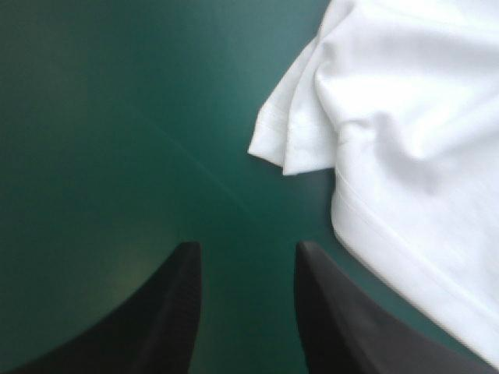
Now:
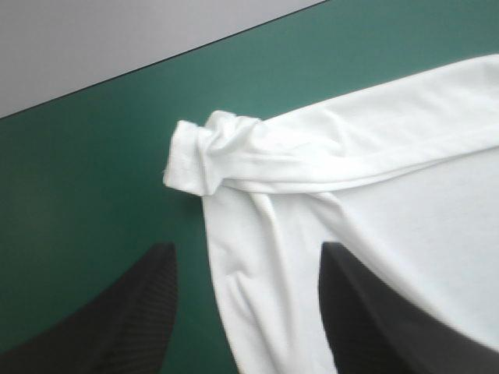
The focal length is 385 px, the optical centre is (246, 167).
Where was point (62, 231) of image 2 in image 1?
out of view
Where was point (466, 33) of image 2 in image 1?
out of view
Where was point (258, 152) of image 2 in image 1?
out of view
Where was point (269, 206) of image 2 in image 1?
out of view
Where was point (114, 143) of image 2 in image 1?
out of view
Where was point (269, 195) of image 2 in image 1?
out of view
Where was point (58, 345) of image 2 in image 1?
on the gripper
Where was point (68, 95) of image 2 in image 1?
out of view
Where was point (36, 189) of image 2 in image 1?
out of view
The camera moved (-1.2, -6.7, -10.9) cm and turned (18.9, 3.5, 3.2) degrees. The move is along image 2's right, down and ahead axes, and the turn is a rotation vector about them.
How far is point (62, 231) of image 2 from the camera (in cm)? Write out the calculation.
Match in image 1: out of view, so can't triangulate
Depth by eye: about 34.6 cm
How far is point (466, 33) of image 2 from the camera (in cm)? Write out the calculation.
Match in image 1: out of view, so can't triangulate
Depth by eye: about 37.4 cm
